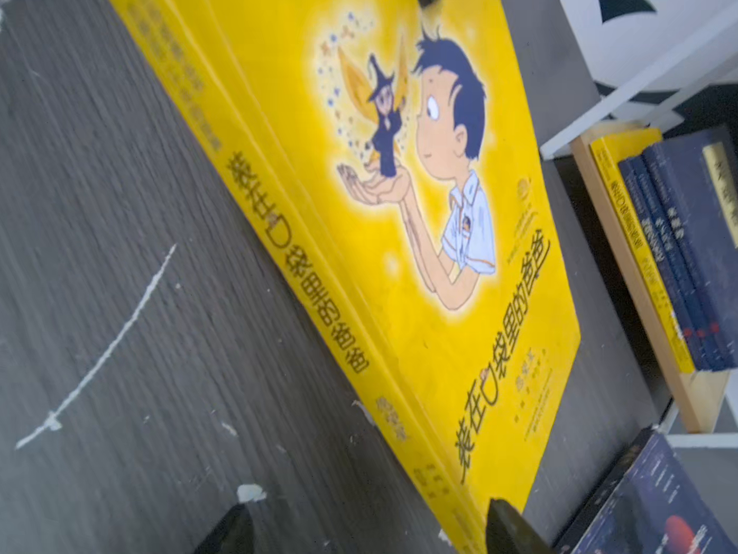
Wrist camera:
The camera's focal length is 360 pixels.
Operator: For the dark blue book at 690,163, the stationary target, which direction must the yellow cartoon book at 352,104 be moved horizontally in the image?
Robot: right
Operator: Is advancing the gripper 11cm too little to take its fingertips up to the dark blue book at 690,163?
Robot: yes
